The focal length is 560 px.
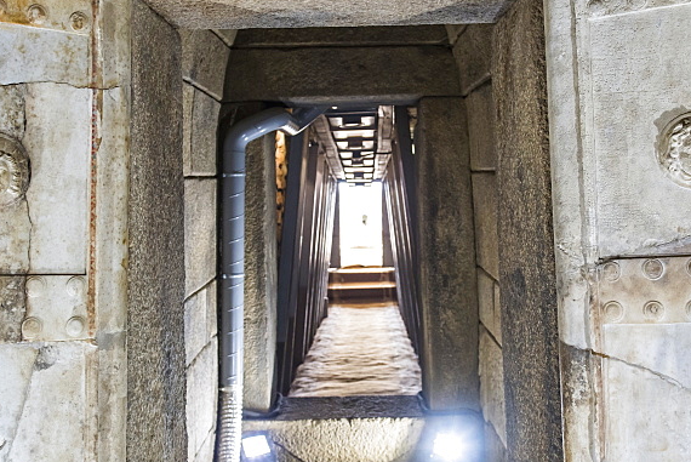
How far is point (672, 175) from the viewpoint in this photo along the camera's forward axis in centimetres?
124

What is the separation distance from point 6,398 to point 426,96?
2.53 metres

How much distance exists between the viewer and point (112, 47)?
4.59 feet

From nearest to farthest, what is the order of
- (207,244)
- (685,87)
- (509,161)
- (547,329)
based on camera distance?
(685,87) → (547,329) → (509,161) → (207,244)

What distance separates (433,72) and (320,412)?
2182 millimetres

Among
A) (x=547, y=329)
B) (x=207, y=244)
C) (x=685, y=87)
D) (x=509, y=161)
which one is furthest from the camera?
(x=207, y=244)

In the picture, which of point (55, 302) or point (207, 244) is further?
point (207, 244)

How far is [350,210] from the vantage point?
1733 cm

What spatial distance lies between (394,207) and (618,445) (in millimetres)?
4994

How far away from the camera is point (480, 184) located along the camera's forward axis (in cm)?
299

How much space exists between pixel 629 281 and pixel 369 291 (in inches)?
266

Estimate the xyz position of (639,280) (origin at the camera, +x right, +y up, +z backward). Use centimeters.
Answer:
(69, -11, -128)

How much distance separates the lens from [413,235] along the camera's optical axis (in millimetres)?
3964

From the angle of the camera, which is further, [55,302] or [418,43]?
[418,43]

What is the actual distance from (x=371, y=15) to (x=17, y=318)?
1.31 meters

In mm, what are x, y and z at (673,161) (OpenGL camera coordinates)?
(757, 161, -1234)

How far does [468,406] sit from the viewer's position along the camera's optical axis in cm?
335

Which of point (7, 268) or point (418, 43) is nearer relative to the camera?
point (7, 268)

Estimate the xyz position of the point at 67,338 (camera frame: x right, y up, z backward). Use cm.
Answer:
(-66, -25, -137)

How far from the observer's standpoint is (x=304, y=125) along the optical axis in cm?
351

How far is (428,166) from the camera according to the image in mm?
3280

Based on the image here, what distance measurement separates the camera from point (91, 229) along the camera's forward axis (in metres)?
1.39

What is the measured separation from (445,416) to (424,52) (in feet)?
7.11
